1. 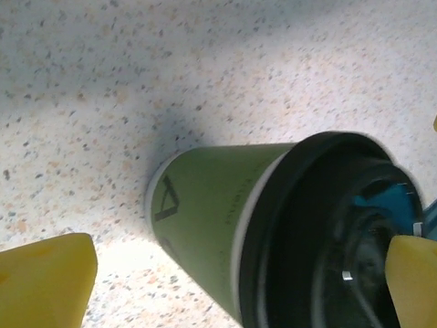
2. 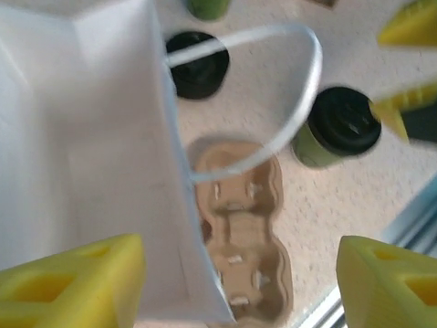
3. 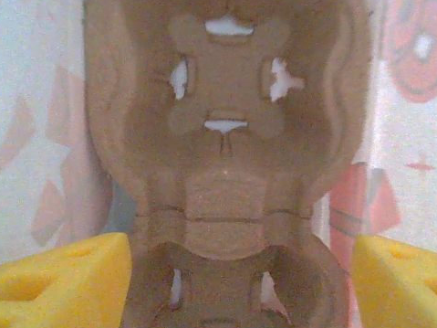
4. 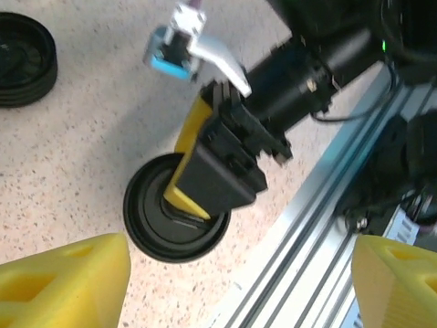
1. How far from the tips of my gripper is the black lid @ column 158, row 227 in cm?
approx. 19 cm
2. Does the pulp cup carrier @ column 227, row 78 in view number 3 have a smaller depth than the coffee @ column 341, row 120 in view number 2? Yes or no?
yes
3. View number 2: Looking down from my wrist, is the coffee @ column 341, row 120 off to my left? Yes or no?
no
